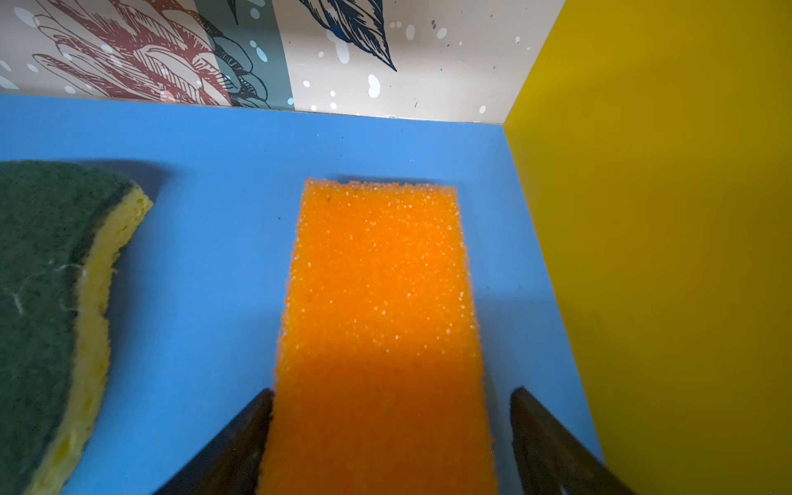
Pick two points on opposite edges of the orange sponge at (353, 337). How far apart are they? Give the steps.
Real span ≈ 6.9 cm
Edge pixels: (279, 337), (479, 337)
Span in the image = 479 − 279 = 200 px
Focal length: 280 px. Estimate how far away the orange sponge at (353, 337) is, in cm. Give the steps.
Depth = focal length × real span ÷ span in the image = 280 × 6.9 ÷ 200 = 9.7 cm
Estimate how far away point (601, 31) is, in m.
0.10
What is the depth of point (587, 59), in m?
0.11
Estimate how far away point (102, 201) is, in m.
0.10
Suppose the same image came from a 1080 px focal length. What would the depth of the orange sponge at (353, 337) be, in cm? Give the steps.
Depth = focal length × real span ÷ span in the image = 1080 × 6.9 ÷ 200 = 37.3 cm
